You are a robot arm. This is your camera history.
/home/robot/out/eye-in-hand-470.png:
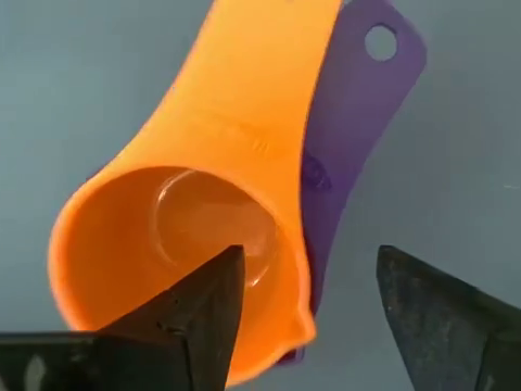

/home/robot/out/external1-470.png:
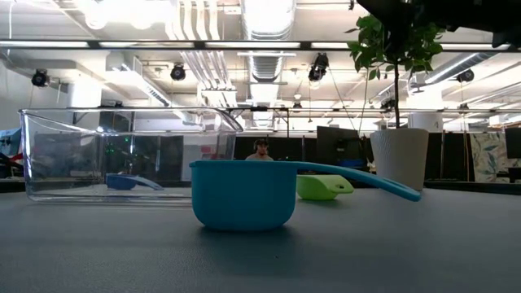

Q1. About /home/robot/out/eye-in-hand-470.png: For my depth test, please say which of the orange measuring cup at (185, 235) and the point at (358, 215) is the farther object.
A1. the point at (358, 215)

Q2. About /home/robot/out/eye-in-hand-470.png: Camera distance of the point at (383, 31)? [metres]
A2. about 0.154 metres

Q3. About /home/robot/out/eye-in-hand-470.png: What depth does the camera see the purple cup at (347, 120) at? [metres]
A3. about 0.166 metres

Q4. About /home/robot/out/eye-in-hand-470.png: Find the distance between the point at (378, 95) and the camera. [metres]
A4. about 0.162 metres

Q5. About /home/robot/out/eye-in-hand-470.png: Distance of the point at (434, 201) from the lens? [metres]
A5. about 0.179 metres

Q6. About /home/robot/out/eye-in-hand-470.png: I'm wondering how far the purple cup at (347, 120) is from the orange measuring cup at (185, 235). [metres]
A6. about 0.092 metres

